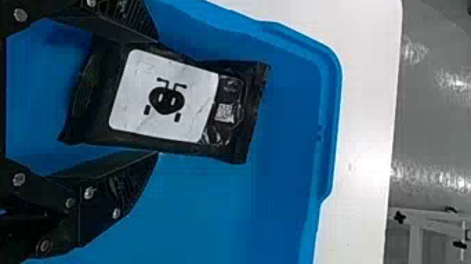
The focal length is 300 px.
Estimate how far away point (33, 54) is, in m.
0.196
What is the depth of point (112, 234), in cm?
21.6
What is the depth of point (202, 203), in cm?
25.5
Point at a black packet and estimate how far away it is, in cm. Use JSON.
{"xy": [160, 101], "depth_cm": 21.2}
